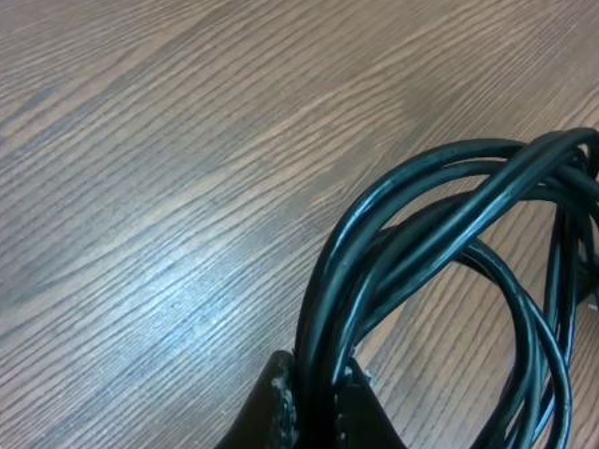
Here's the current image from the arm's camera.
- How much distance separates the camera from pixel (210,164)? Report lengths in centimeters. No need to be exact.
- roughly 33 centimeters
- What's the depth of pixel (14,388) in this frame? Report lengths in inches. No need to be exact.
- roughly 10 inches
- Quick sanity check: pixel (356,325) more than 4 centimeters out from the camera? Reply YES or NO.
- YES
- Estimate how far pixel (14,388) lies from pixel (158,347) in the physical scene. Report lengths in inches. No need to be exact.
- roughly 3 inches
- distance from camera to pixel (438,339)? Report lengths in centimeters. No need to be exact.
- roughly 32 centimeters
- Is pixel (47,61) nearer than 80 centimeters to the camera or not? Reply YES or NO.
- YES
